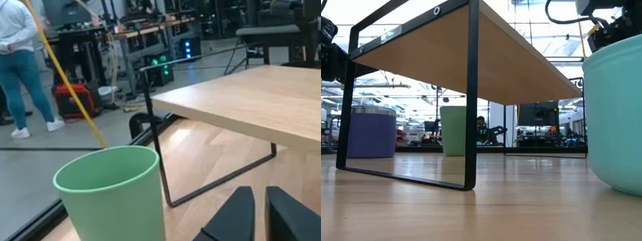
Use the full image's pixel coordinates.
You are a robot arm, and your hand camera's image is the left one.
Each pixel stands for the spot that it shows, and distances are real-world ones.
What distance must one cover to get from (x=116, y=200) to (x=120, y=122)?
391.3 cm

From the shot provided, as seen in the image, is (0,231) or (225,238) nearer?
(225,238)

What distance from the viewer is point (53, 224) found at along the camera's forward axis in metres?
0.476

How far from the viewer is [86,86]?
462.6 centimetres

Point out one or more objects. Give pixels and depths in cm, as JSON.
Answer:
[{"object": "green cup", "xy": [112, 209], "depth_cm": 27.3}]

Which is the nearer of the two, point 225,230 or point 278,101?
point 225,230

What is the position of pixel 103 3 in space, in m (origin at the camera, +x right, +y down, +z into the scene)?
(-0.665, -1.420, 4.603)

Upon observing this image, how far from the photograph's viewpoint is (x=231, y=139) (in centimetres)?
65.2

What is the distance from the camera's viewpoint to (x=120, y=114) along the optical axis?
14.668 ft

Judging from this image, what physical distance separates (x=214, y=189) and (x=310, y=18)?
295mm

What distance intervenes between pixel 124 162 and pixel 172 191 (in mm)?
181

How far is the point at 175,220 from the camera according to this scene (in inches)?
16.96

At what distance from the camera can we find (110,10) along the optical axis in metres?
4.769

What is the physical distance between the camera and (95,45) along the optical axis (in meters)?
4.867

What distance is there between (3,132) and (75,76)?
109.8 cm

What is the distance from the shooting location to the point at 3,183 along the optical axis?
2966mm

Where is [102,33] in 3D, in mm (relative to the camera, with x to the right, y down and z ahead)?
(-709, -1108, 4788)

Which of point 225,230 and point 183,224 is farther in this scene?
point 183,224
